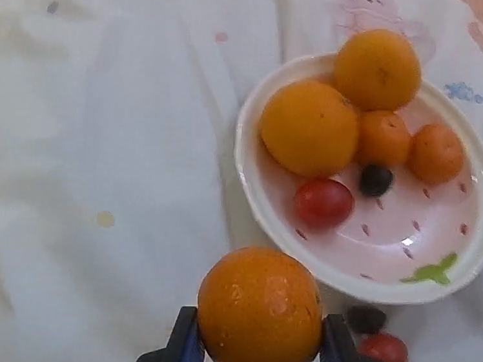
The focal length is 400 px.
Is the breadth of the red tomato at (324,202) smaller than 0.67 in? Reply YES or NO.

NO

From where this photo was taken, how far away is the pink strawberry plate (inches)? Roughly is fine. Tell me briefly.

I'd estimate 10 in.

Find the distance between the orange at (259,313) and the camera. Measure in inches. Roughly is fine. Tell me briefly.

Approximately 4 in.

